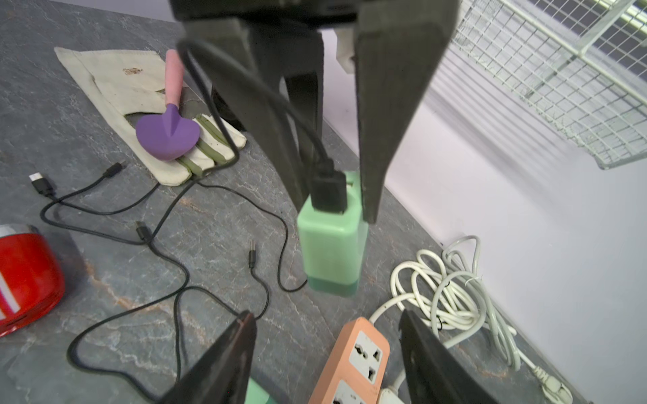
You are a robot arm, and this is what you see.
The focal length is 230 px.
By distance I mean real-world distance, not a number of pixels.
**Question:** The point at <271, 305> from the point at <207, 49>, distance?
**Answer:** approximately 24.6 cm

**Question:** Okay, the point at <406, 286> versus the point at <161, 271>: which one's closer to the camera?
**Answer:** the point at <161, 271>

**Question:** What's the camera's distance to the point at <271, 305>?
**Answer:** approximately 25.3 cm

